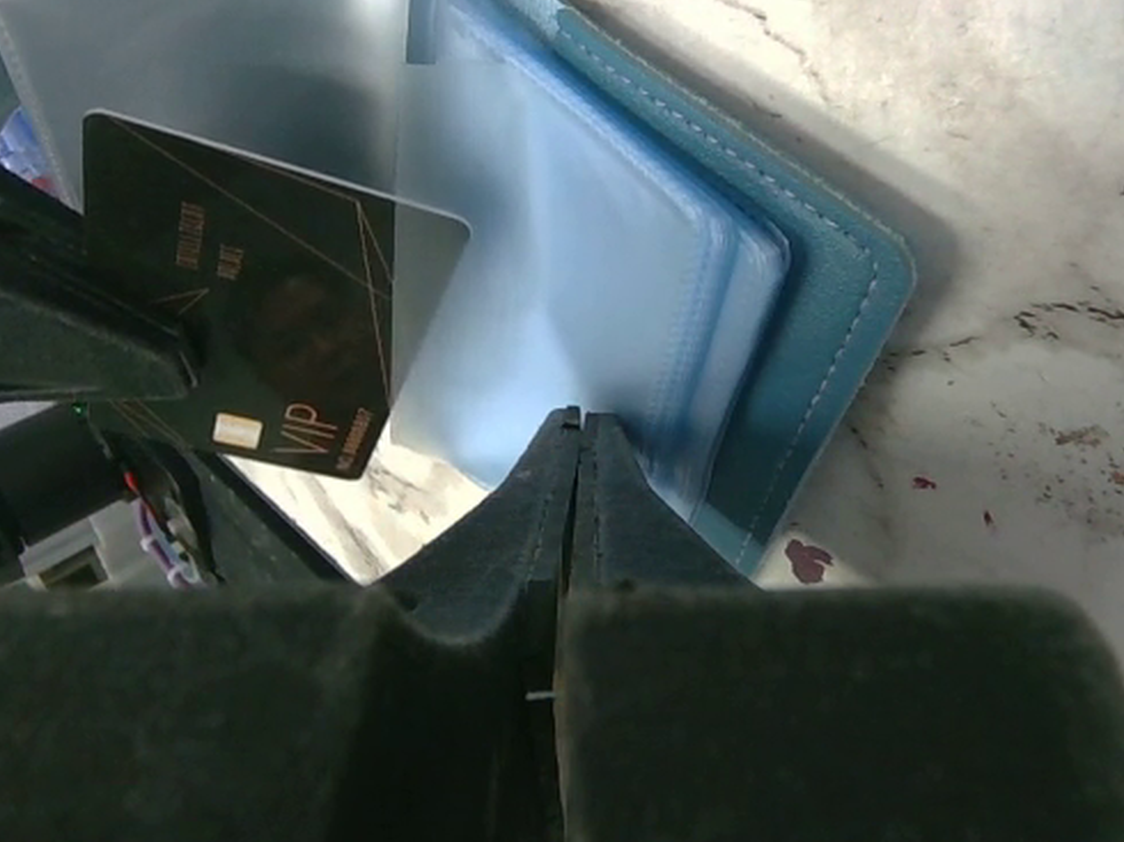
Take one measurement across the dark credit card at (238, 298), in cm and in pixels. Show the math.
Real span ≈ 4.7 cm
Opposite edges: (100, 272), (391, 328)
Span in the image = sqrt((391 - 100)^2 + (328 - 272)^2) = 296 px
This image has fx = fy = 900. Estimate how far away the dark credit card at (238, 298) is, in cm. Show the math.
Depth = focal length * real span / span in the image = 900 * 4.7 / 296 = 14.3 cm
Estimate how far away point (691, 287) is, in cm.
11.7
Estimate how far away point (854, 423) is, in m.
0.122
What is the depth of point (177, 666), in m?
0.032
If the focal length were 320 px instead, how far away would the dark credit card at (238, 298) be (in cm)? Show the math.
Depth = focal length * real span / span in the image = 320 * 4.7 / 296 = 5.1 cm
